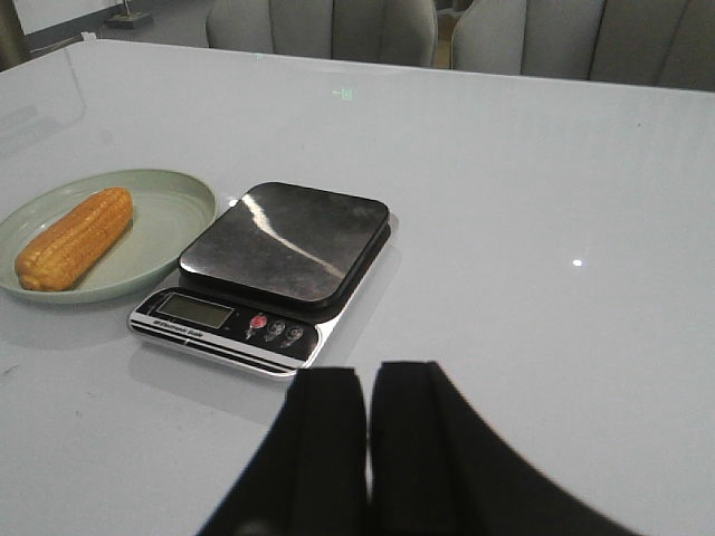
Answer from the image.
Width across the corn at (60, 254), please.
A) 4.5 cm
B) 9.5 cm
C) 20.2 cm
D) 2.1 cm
A)

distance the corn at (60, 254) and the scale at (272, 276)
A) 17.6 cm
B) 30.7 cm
A)

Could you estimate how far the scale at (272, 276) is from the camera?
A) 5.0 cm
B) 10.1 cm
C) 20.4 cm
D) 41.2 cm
D)

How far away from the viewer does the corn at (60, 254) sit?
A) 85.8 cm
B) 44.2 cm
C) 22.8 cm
B)

